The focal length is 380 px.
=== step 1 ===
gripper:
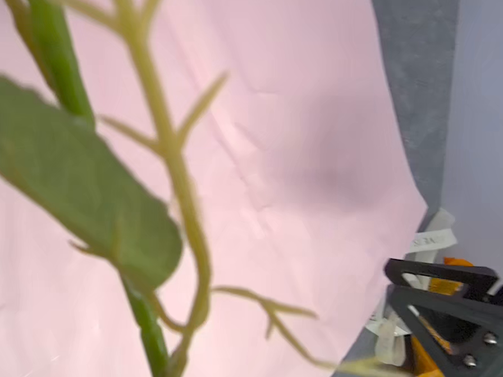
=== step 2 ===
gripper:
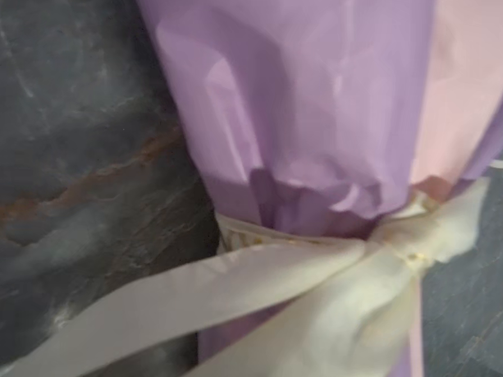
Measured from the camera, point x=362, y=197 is 10 cm away.
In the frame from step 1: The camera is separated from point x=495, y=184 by 67 cm.
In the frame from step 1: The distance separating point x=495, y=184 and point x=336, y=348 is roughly 36 cm.
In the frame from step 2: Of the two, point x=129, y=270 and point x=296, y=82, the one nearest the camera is point x=296, y=82.
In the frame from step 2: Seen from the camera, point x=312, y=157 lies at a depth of 9 cm.
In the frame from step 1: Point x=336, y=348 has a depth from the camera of 51 cm.
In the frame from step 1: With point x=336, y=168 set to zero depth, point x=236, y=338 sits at -10 cm.
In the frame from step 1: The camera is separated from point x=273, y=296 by 41 cm.
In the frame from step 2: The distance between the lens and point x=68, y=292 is 10 cm.
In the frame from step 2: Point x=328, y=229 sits 10 cm from the camera.
